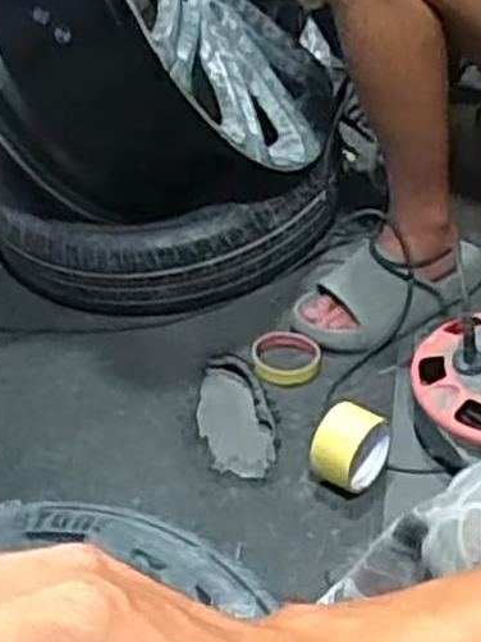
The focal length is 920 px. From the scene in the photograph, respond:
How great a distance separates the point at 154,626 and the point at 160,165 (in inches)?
37.27

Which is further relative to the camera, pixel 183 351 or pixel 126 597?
pixel 183 351

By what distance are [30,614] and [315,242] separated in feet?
3.454

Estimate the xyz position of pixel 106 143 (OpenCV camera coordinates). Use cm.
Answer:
(-16.9, -22.4, 115.2)

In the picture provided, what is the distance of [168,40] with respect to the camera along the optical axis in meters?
0.998

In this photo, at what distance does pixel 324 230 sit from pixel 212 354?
0.256 meters

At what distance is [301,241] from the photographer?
127.5 cm

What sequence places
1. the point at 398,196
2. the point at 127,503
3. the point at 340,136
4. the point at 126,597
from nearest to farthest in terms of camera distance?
the point at 126,597
the point at 127,503
the point at 398,196
the point at 340,136

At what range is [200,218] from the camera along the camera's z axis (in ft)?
3.989

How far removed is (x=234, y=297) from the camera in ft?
4.134

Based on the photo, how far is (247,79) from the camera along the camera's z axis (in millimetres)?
1197

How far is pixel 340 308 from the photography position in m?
1.185

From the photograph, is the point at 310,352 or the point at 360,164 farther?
the point at 360,164

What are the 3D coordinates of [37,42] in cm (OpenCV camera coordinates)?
(-23.8, -32.6, 106.0)

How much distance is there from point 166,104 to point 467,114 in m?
0.593

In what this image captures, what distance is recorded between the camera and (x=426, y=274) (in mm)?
1185

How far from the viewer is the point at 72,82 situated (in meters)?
1.093

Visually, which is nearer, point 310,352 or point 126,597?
point 126,597

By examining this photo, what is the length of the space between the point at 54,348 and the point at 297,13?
0.604 m

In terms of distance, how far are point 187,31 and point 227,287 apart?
13.43 inches

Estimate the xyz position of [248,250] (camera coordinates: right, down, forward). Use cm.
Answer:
(1.1, -9.5, 122.3)

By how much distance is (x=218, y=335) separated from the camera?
121.6cm

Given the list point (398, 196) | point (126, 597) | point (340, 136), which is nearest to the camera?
point (126, 597)
